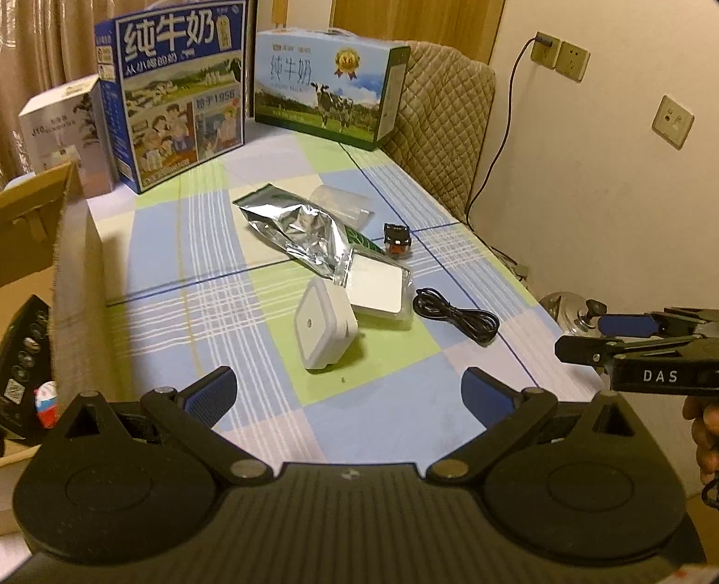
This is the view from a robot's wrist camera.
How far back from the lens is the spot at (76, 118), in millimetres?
318
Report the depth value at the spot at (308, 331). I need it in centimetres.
29.5
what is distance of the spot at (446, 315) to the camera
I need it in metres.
0.355
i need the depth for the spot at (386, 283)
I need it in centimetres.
33.9
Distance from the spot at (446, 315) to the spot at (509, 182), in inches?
29.2
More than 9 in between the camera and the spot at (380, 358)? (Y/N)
Y
